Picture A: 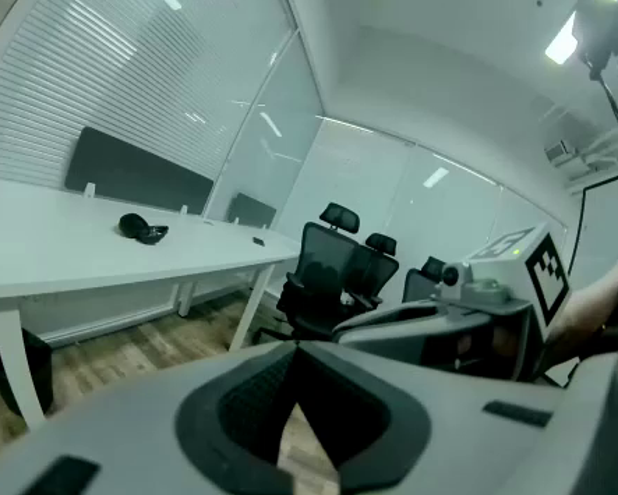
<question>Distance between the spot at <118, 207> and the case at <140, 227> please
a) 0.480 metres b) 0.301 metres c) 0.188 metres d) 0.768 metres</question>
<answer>b</answer>
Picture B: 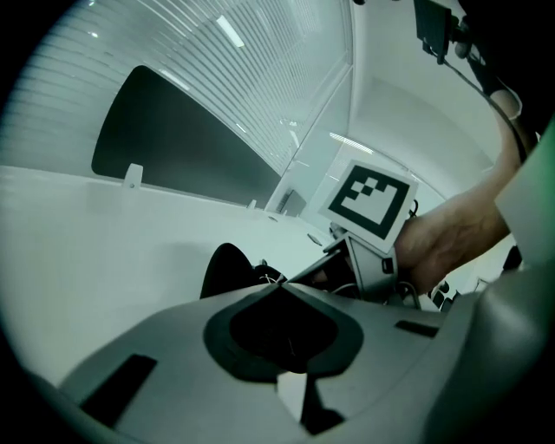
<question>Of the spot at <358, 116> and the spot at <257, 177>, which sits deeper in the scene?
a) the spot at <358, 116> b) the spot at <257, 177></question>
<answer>a</answer>
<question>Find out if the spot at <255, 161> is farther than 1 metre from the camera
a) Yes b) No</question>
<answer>b</answer>
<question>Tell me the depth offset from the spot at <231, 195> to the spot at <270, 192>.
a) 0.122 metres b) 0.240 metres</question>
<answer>b</answer>
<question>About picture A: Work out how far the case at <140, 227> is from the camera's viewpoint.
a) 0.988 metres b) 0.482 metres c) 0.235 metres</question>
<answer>b</answer>
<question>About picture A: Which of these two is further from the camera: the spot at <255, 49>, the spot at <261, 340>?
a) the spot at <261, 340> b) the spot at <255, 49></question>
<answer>a</answer>
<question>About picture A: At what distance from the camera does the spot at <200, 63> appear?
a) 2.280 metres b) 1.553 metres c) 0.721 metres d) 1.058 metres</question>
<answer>c</answer>
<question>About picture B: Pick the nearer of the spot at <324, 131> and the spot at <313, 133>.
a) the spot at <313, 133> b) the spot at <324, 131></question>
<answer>a</answer>
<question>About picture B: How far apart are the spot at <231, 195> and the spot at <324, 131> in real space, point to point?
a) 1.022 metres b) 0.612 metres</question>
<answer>a</answer>
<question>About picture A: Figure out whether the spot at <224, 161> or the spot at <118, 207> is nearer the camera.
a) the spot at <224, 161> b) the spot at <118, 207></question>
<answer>b</answer>
